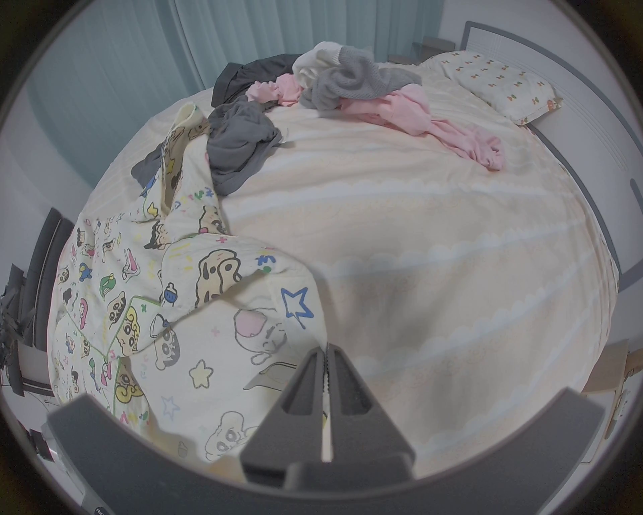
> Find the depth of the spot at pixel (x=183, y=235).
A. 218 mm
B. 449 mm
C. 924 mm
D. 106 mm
D.
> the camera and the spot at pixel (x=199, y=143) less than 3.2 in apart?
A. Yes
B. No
B.
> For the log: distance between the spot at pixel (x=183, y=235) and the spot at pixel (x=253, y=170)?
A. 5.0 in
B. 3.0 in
A.
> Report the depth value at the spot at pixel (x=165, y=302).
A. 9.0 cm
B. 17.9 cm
A.
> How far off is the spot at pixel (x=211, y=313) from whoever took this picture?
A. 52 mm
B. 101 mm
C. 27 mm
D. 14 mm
B.
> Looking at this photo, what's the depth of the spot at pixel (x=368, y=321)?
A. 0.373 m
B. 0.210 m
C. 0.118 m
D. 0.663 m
C.
